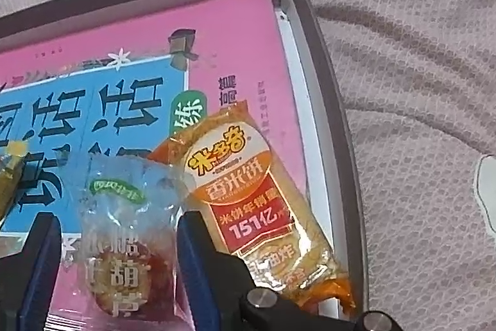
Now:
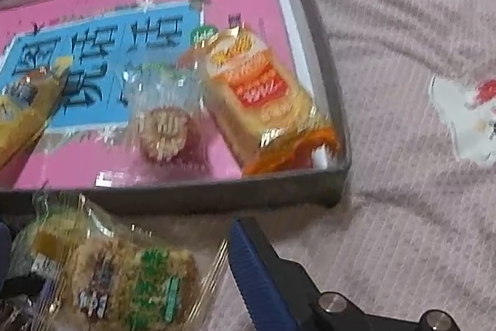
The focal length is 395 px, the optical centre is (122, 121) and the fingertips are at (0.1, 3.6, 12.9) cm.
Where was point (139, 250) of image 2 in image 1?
out of view
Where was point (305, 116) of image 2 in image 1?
[312, 266]
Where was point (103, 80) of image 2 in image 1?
[65, 168]
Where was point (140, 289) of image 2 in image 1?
out of view
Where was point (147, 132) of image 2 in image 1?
[98, 284]
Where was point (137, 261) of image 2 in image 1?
out of view
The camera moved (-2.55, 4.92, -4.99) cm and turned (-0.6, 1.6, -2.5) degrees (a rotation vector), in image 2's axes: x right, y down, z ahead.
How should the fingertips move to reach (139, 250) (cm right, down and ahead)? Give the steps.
Same point in image 1: out of view, so can't triangulate
Depth by eye ≈ 14.4 cm
Right of the camera ≈ 0.7 cm
Down from the camera ≈ 4.9 cm
From the fingertips = (right, down, depth) − fingertips = (0.7, 4.9, 14.4) − (0.1, 3.6, 12.9) = (0.6, 1.3, 1.5) cm
Between the fingers? maybe
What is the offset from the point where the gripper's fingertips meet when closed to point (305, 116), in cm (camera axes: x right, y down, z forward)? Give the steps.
Same point in image 1: (312, 266)
Lens distortion: too large to triangulate
Depth by eye ≈ 15.9 cm
Right of the camera ≈ 8.0 cm
Down from the camera ≈ -0.2 cm
From the fingertips = (right, down, depth) − fingertips = (8.0, -0.2, 15.9) − (0.1, 3.6, 12.9) = (7.9, -3.8, 3.0) cm
Between the fingers? no
